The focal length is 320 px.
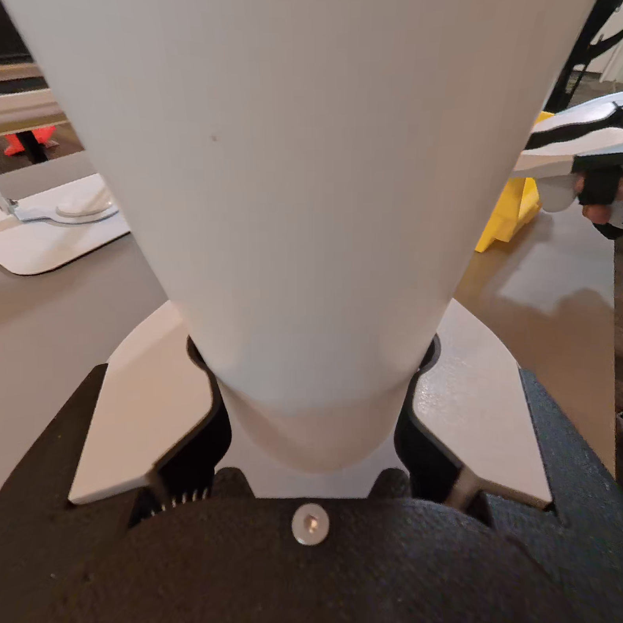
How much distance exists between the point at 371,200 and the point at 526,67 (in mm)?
23

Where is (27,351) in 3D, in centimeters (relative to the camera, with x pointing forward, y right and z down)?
(25.3, -22.3, 3.1)

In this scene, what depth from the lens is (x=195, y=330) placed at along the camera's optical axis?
75 millimetres

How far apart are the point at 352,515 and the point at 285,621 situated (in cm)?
1.6

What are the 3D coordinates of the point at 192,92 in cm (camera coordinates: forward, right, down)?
(3.5, -1.3, -2.4)

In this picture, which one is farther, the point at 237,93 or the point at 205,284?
the point at 205,284

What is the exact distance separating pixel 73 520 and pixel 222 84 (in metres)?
0.071

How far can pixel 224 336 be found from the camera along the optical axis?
0.068 metres

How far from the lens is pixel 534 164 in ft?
0.837

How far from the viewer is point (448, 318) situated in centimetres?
10.2

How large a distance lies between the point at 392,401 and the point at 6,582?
84mm

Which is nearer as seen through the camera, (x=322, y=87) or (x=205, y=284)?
(x=322, y=87)

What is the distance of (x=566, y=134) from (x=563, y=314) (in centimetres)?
15.9

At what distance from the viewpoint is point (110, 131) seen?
0.041m

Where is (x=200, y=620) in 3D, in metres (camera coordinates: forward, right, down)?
(0.041, -0.014, 0.040)

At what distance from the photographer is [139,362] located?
0.287 feet

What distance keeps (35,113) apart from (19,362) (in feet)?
0.639

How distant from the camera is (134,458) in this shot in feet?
0.211

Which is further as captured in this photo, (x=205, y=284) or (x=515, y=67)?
(x=205, y=284)

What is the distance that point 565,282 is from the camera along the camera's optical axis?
1.073 feet

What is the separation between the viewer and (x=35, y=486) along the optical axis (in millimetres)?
60
